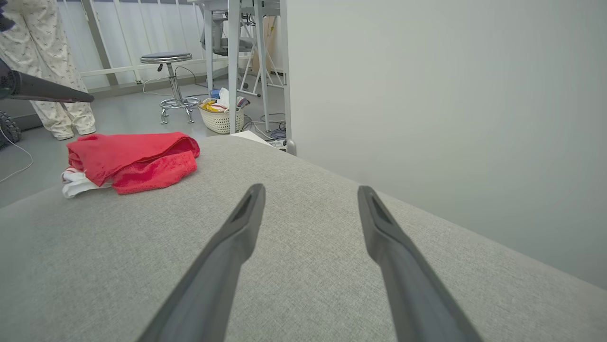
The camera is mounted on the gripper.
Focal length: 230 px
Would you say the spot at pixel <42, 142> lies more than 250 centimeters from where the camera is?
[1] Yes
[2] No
2
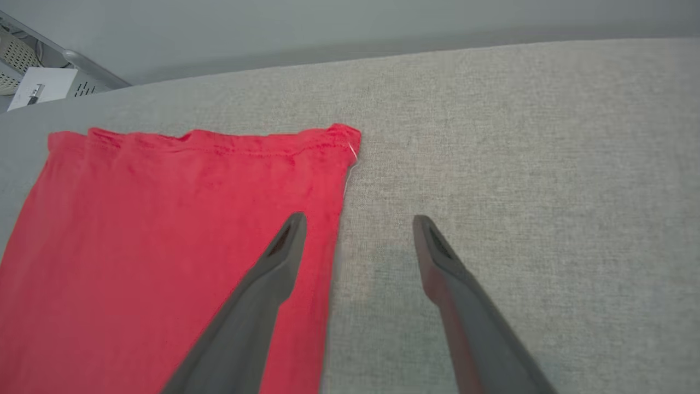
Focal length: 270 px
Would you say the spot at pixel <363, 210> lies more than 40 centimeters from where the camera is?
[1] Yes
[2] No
2
